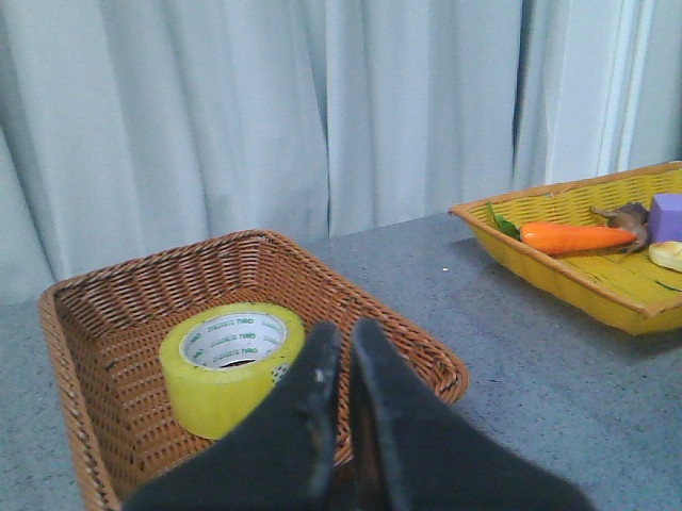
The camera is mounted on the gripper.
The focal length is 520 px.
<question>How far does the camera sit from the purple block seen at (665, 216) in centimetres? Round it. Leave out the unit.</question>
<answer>63</answer>
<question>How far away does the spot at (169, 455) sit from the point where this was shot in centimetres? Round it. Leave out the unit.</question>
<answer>37</answer>
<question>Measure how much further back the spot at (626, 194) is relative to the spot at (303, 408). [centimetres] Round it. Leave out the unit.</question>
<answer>66</answer>
